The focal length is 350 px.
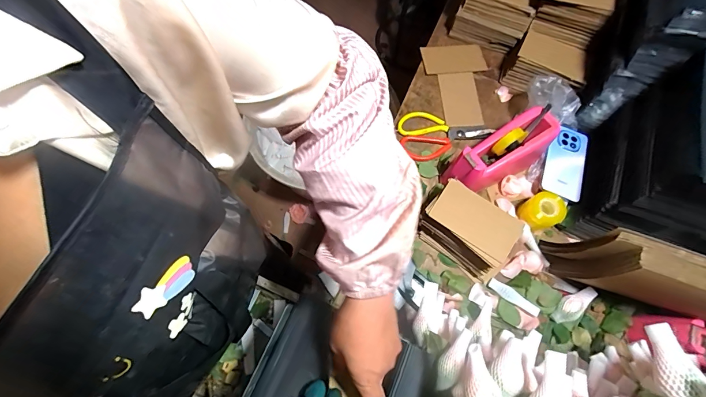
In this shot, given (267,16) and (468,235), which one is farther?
(468,235)

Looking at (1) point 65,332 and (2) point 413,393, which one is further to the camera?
(2) point 413,393

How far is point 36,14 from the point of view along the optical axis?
16.2 centimetres

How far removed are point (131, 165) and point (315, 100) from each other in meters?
0.146

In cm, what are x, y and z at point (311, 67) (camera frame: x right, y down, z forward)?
(-3.2, -10.3, 27.3)

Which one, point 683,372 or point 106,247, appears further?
point 683,372

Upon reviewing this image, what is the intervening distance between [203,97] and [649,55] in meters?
0.679

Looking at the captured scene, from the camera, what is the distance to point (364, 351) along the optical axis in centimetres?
34.4

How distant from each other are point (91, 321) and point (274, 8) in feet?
0.802

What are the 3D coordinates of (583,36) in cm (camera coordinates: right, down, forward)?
(46.3, -32.5, 69.8)

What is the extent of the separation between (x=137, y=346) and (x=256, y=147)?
0.980 m

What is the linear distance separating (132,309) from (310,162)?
7.03 inches

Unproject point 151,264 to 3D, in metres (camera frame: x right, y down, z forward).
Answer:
(-0.141, 0.046, 0.243)

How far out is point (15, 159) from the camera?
0.175m

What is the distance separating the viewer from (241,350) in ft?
1.847

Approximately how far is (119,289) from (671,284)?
1.979 ft

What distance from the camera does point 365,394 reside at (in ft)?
1.177

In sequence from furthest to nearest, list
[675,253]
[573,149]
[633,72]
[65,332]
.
[573,149], [633,72], [675,253], [65,332]

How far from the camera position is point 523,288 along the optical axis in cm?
60.5

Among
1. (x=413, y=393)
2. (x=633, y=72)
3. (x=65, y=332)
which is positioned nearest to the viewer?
(x=65, y=332)

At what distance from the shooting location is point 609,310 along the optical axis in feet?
1.963

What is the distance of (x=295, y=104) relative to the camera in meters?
0.293

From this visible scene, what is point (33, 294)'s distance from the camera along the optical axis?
181 mm
